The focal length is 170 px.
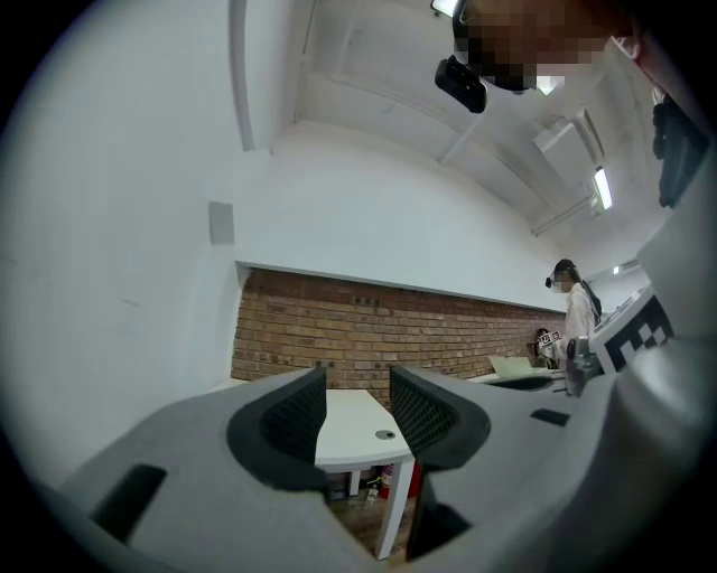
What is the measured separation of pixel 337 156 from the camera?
126.6 centimetres

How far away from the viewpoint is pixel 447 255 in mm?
1229

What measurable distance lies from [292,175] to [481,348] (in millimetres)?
2080

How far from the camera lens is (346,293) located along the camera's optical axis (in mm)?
1093

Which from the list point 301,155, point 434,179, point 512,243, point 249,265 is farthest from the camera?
point 512,243

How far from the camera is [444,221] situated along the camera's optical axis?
1348 mm

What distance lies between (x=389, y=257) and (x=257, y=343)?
3.141 feet

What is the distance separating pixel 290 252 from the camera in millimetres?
916

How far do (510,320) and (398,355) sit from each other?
1439 millimetres

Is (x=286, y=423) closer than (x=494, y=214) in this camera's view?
Yes

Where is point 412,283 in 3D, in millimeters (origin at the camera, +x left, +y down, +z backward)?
(-362, -8, -1066)

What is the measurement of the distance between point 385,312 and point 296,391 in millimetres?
1076

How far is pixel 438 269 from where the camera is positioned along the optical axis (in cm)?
116.1

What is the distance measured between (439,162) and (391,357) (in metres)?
2.267

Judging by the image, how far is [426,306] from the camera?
121.7 cm

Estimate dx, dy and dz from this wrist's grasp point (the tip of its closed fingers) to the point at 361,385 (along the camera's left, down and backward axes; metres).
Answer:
(-0.018, 0.557, -0.826)

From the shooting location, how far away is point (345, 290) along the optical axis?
3.605 feet

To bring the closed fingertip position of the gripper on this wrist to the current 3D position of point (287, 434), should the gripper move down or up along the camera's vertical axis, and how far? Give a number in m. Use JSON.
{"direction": "down", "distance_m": 0.023}

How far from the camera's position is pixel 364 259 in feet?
3.363

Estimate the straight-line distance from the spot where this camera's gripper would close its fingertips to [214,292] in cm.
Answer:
93.1

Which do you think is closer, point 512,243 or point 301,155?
point 301,155

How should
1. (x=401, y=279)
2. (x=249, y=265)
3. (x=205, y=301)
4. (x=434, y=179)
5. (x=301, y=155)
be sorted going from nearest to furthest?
(x=205, y=301) → (x=249, y=265) → (x=401, y=279) → (x=301, y=155) → (x=434, y=179)

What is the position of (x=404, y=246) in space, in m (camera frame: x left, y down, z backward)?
(-0.333, -0.266, -1.135)

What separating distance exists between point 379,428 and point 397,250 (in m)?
0.985

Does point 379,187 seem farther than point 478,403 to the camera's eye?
Yes

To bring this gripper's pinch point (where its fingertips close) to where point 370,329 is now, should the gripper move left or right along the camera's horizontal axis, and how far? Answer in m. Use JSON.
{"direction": "right", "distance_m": 0.077}

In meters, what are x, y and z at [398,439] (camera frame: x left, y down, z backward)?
(-0.132, 0.496, -0.423)
